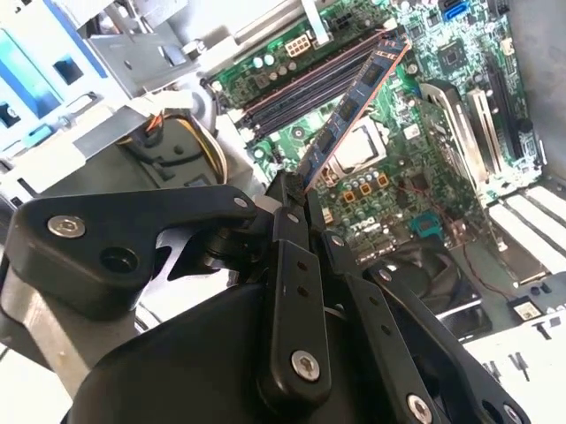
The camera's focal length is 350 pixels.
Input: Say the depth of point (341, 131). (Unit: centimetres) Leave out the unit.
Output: 15.3
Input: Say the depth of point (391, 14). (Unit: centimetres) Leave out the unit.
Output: 28.5
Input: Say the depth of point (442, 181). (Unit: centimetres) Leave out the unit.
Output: 35.5
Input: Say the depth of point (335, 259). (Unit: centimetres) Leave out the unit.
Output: 11.1
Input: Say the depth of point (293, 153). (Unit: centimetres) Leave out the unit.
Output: 34.4
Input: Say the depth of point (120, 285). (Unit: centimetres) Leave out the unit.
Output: 6.6
